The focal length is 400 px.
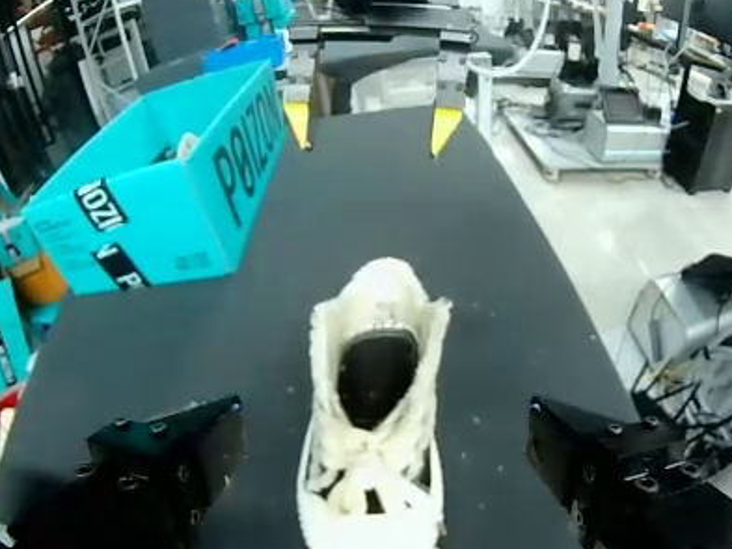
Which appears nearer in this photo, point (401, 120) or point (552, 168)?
point (401, 120)

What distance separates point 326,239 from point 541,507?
1.199 ft

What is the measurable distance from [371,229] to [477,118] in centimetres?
113.0

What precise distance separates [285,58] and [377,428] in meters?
1.52

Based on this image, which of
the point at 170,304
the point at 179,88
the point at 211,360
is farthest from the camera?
the point at 179,88

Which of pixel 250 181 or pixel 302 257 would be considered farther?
pixel 250 181

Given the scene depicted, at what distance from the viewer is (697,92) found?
51.65 inches

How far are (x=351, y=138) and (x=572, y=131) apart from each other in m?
1.85

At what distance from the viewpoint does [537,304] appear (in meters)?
0.36

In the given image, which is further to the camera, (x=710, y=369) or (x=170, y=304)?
(x=710, y=369)

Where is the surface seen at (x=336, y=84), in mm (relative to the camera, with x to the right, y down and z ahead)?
(-113, -683, 1303)

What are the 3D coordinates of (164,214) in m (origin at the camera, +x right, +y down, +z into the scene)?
(-0.218, -0.063, 0.383)

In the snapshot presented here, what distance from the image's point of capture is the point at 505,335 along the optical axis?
34.0 centimetres

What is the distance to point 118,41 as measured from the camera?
9.171 feet

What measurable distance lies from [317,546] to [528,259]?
0.34 metres

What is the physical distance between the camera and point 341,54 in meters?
1.25

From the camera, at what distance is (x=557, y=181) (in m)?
1.75

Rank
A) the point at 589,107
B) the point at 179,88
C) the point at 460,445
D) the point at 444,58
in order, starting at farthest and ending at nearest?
the point at 589,107
the point at 179,88
the point at 460,445
the point at 444,58

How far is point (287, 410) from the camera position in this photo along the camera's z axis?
1.041ft

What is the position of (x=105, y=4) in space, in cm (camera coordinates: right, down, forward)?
(-255.5, -256.1, 247.4)

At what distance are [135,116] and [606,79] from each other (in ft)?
7.11

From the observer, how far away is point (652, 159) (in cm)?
163.5

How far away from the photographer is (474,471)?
25.8cm
